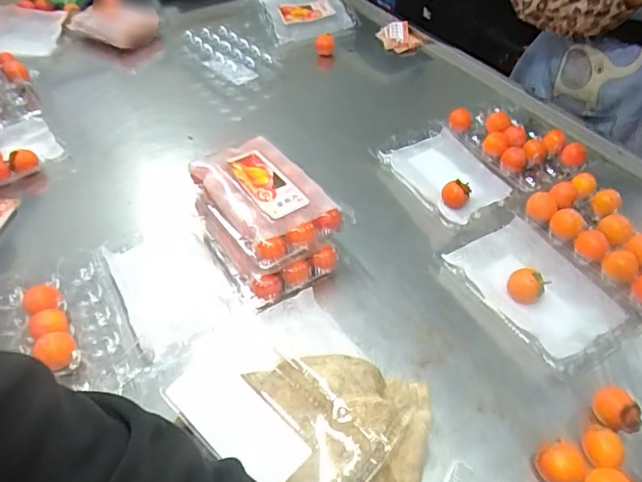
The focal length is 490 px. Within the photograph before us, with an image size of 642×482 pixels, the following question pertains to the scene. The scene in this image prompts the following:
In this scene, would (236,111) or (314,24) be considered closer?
(236,111)

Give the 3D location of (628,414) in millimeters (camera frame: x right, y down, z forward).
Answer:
(324, 183, 518)

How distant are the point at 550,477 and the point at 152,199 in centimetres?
66.5

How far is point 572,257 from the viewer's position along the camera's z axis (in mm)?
700

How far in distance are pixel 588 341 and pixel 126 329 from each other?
588 mm

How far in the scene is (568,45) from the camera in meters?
0.926

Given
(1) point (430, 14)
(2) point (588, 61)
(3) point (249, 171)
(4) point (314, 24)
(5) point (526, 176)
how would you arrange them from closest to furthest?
(3) point (249, 171) → (5) point (526, 176) → (2) point (588, 61) → (4) point (314, 24) → (1) point (430, 14)

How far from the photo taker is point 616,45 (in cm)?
84.9

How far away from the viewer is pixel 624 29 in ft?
2.721

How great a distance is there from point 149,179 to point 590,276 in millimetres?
706

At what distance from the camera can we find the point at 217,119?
1.081 m

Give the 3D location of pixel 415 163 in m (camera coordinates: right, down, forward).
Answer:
(0.164, -0.135, 0.855)

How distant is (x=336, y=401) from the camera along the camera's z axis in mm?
448

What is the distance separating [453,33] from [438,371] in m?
1.397

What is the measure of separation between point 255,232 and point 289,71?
0.612 meters

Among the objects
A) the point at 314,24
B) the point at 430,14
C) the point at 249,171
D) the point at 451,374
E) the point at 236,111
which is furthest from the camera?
the point at 430,14

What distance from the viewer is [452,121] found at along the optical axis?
89.5cm

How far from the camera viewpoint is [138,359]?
61.9 cm

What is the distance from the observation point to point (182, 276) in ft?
2.327

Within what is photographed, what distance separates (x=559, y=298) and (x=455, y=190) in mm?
217

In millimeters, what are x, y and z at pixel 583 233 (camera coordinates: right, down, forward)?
(366, -11, 687)

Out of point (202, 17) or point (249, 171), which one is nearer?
point (249, 171)

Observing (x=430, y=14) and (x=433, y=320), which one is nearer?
(x=433, y=320)
